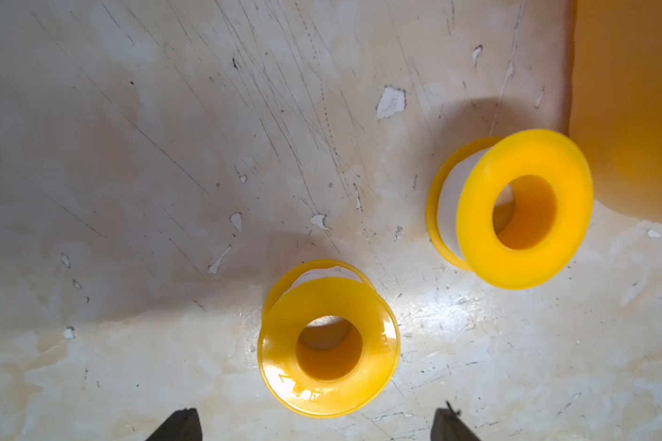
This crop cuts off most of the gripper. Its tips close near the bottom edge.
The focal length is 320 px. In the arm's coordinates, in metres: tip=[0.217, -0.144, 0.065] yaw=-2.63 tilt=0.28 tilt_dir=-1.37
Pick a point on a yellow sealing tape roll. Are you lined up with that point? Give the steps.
Yellow sealing tape roll: pixel (329, 358)
Where the gripper would land: (300, 374)
Error right in the picture ≈ 0.015 m
Error up in the picture ≈ -0.002 m
Picture right, in the arm's axes = (cos(yaw), sin(yaw)) = (cos(-2.63), sin(-2.63)) = (-0.872, -0.490)
Picture up, in the arm's axes = (-sin(yaw), cos(yaw)) = (0.490, -0.872)
Move = error right × picture right + error up × picture up = 0.015 × (-0.872, -0.490) + (-0.002) × (0.490, -0.872) = (-0.014, -0.006) m
Goal = tip + move = (0.217, -0.144) + (-0.014, -0.006) = (0.203, -0.150) m
Distance to move = √((-0.014)² + (-0.006)²) = 0.015 m
Lined up (within 0.02 m)? 0.015 < 0.02, so yes
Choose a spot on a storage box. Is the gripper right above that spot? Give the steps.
Storage box: pixel (659, 103)
Where the gripper would land: (300, 374)
Error right in the picture ≈ 0.113 m
Error up in the picture ≈ 0.091 m
Picture right, in the arm's axes = (cos(yaw), sin(yaw)) = (cos(-2.63), sin(-2.63)) = (-0.872, -0.490)
Picture up, in the arm's axes = (-sin(yaw), cos(yaw)) = (0.490, -0.872)
Move = error right × picture right + error up × picture up = 0.113 × (-0.872, -0.490) + 0.091 × (0.490, -0.872) = (-0.054, -0.135) m
Goal = tip + move = (0.217, -0.144) + (-0.054, -0.135) = (0.163, -0.279) m
Distance to move = √((-0.054)² + (-0.135)²) = 0.145 m
Lined up (within 0.02 m)? 0.145 ≥ 0.02, so no
